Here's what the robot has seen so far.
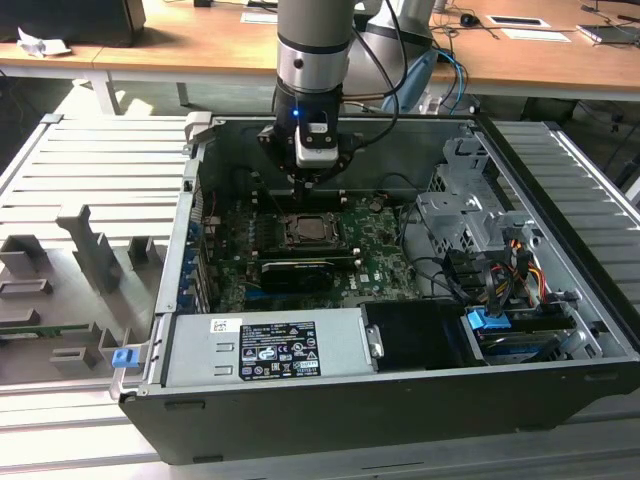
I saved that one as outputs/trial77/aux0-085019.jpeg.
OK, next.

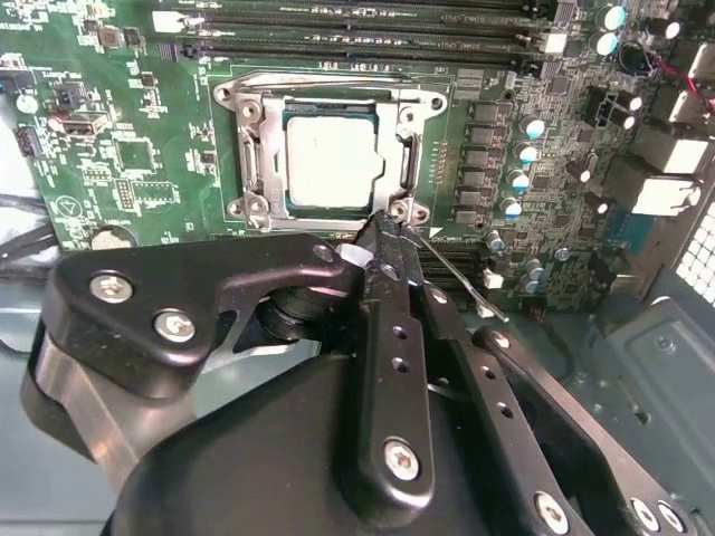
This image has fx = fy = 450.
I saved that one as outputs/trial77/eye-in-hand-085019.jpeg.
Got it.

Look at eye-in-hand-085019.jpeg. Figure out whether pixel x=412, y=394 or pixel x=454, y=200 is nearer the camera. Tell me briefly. The nearer one is pixel x=412, y=394.
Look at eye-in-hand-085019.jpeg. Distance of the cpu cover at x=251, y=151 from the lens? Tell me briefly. It's about 20.1 centimeters away.
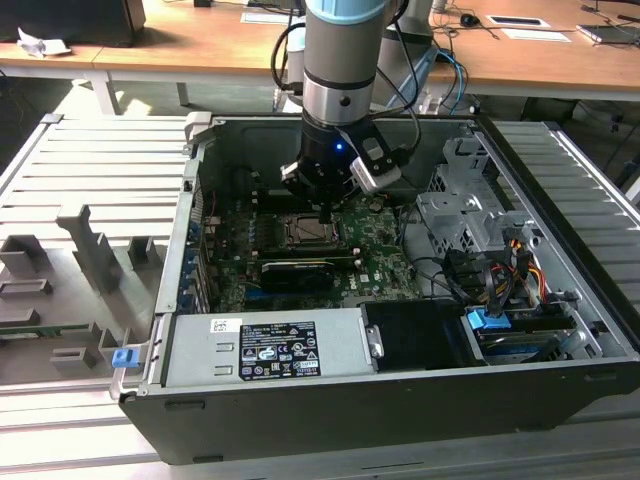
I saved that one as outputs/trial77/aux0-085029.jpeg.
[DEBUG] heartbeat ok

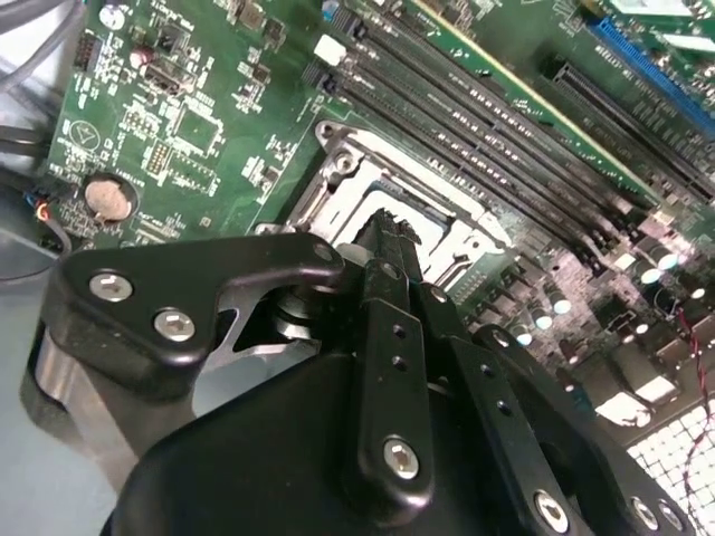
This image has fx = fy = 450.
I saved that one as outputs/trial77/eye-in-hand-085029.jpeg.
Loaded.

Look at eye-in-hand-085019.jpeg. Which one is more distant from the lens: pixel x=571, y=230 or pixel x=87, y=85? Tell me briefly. That would be pixel x=571, y=230.
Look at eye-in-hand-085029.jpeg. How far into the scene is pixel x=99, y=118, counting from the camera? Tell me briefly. 18.2 centimeters, roughly.
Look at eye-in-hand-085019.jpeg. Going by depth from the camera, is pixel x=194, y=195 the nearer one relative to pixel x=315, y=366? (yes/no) No
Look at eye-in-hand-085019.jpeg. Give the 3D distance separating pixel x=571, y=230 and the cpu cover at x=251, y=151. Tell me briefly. Around 17.0 centimeters.
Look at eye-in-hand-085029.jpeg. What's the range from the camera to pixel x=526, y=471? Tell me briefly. Looks like 6.9 centimeters.
